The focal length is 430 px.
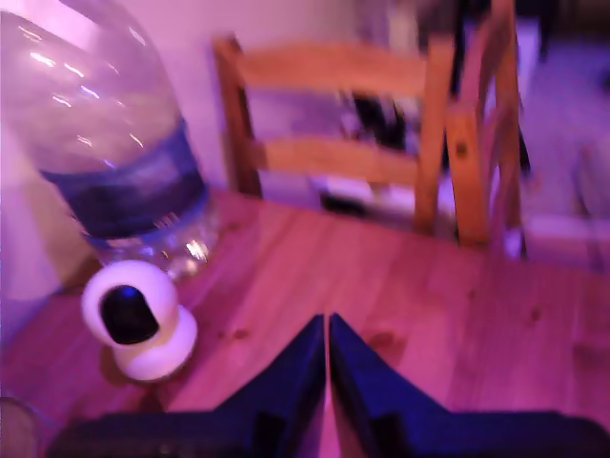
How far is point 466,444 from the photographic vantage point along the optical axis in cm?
5.2

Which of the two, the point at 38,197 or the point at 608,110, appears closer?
the point at 38,197

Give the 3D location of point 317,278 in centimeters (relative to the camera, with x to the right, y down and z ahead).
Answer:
(1.6, 5.4, 47.9)

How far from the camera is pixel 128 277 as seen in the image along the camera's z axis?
0.365 metres

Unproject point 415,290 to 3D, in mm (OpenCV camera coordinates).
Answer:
(115, 63, 450)

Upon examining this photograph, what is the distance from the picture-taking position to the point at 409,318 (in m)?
0.429

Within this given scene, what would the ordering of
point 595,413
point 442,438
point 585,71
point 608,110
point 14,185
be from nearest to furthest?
point 442,438, point 595,413, point 14,185, point 608,110, point 585,71

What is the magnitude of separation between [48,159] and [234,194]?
0.251m

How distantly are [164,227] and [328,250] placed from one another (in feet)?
0.606

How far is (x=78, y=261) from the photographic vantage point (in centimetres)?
53.9

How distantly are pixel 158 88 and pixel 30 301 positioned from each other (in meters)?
0.285

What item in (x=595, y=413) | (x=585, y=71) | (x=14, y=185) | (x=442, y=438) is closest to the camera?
(x=442, y=438)

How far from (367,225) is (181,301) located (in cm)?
23.3

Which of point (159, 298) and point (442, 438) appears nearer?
point (442, 438)

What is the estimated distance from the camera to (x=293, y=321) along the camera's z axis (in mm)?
444

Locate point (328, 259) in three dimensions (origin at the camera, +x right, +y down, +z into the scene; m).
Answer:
(0.028, 0.034, 0.496)

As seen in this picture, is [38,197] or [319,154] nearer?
[38,197]

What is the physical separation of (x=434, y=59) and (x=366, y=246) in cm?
21.3

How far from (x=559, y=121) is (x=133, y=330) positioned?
1.932 meters

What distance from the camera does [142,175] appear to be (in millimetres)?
425

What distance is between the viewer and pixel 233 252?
0.523m

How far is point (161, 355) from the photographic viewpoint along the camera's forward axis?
0.399 meters

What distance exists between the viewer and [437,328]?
41.6 cm
